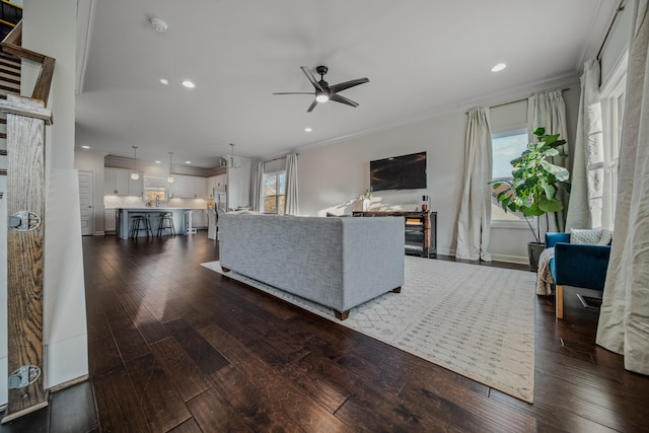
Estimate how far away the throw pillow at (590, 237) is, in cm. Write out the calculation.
Edge pixels: (569, 236), (611, 236)
True size: about 39.2 cm
Size in pixels = 611 - 569 = 42 px
Focal length: about 230 px
Depth = focal length * true size / size in pixels = 230 * 39.2 / 42 = 214.7 cm
